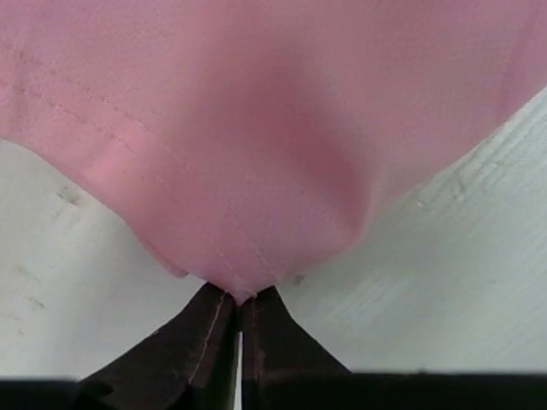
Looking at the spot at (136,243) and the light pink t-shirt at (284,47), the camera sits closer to the light pink t-shirt at (284,47).
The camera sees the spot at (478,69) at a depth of 12.1 centimetres.
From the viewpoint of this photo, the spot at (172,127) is 13.3 centimetres away.
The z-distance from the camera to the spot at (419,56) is 12.1 centimetres.
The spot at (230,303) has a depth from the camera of 11.7 centimetres.
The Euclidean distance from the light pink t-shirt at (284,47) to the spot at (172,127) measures 3.1 centimetres.
